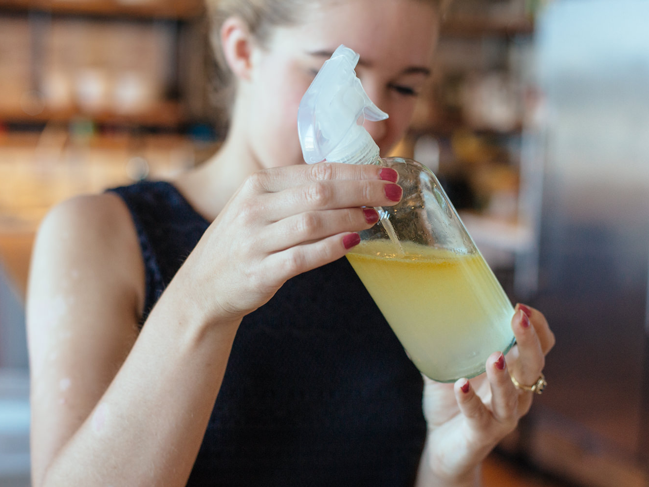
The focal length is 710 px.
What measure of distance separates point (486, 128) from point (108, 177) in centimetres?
242

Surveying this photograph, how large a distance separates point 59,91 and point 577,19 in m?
2.83

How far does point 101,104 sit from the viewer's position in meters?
4.23

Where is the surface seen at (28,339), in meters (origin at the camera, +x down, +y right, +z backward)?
(0.11, -0.34, -0.83)

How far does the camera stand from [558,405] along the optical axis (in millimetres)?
3089

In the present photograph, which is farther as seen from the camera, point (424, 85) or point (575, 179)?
point (575, 179)

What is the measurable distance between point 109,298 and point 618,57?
2.58 metres

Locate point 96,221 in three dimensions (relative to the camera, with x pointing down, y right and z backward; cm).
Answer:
(-3, -27, -84)

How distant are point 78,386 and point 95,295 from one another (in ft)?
0.33

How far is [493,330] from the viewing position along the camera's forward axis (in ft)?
2.33

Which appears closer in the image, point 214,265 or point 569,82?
point 214,265

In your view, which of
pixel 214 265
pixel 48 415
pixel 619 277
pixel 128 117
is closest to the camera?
pixel 214 265

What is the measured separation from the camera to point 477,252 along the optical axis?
0.71 m

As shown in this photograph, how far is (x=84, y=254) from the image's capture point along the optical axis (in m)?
0.81

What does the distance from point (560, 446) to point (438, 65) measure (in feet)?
8.80

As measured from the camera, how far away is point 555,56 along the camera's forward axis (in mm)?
3161

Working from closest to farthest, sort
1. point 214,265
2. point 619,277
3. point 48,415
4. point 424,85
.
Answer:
point 214,265 < point 48,415 < point 424,85 < point 619,277

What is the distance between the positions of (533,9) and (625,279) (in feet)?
5.21

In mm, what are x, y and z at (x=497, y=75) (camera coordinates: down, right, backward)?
(-1111, 1145, -4716)

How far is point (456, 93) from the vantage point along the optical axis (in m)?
4.72

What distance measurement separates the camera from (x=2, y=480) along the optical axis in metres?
1.36

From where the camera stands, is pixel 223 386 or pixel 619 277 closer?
pixel 223 386

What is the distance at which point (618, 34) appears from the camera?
2813 millimetres
